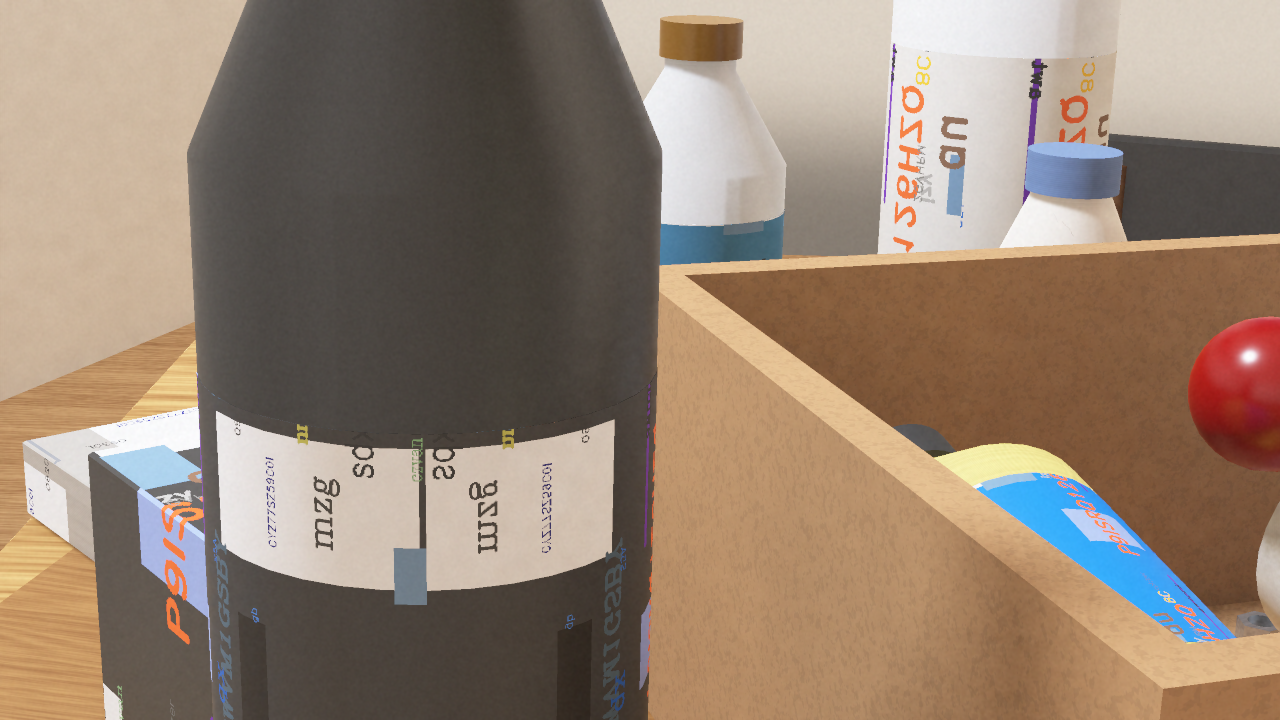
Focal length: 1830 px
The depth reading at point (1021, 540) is 31cm.
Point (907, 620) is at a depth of 34cm.
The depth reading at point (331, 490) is 27cm.
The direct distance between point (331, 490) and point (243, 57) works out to 7cm.
